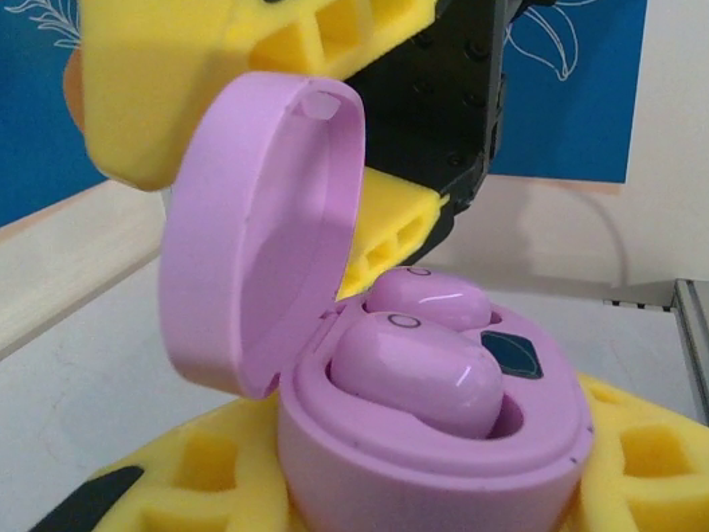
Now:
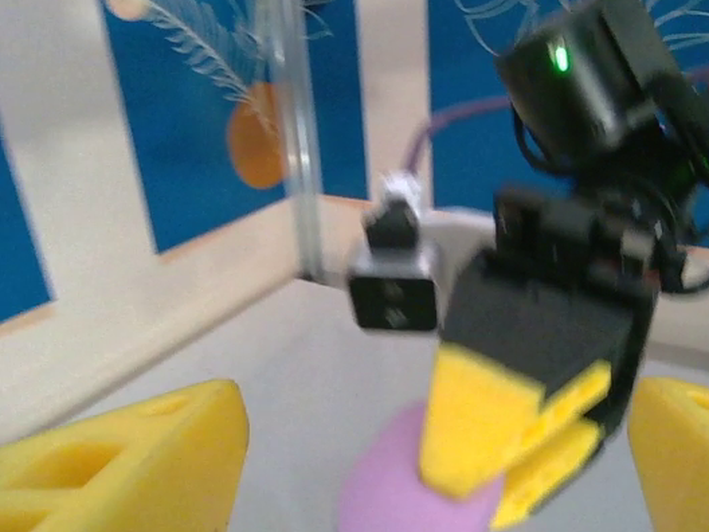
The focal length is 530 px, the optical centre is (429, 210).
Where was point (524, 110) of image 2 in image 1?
moved
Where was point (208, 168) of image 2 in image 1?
[42, 129]
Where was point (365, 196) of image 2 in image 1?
hidden
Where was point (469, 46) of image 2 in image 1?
out of view
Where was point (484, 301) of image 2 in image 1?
moved
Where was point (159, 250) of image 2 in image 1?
out of view
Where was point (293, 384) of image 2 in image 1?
[170, 363]
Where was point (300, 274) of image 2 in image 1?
hidden
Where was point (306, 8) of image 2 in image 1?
out of view
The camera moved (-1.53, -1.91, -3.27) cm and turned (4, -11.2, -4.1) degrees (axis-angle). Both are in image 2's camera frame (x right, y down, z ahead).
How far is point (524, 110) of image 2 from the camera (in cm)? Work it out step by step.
Same point in image 1: it moved, so can't triangulate
Depth by eye ≈ 24.6 cm
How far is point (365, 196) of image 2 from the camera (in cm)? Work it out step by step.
Same point in image 1: hidden, so can't triangulate
Depth by eye ≈ 85.3 cm
